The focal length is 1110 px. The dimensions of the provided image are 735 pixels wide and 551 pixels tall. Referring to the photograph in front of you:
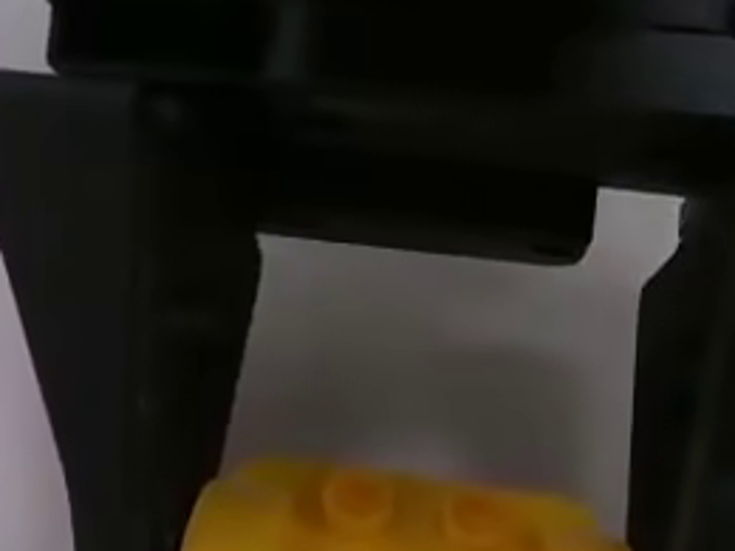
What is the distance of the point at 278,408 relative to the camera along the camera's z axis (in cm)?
17.5

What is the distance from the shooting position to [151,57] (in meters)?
0.115

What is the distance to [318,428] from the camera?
0.173 meters

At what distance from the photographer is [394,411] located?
0.580 feet

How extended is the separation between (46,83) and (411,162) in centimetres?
4.8

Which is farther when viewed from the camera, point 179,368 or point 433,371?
point 433,371

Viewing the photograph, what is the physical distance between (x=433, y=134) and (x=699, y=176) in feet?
0.095

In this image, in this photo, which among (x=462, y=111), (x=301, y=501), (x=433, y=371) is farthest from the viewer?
(x=433, y=371)

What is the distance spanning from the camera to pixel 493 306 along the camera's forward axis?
0.195 m

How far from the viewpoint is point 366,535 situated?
13.2 cm

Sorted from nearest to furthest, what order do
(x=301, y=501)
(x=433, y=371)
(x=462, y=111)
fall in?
(x=462, y=111)
(x=301, y=501)
(x=433, y=371)

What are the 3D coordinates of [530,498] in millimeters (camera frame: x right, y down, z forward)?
(21, 29, 138)

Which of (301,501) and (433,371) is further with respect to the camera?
(433,371)

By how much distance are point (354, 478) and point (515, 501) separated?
21mm

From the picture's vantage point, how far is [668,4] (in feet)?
0.358

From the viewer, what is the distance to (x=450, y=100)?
0.369 feet

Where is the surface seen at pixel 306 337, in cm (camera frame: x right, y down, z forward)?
(-1.0, 1.1, 18.5)

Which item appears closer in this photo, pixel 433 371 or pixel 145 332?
pixel 145 332

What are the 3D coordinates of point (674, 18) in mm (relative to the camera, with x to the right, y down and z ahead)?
(29, -24, 109)

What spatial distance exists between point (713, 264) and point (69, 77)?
0.068 m

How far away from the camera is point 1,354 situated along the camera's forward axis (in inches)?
6.94

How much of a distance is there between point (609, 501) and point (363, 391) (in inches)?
1.69
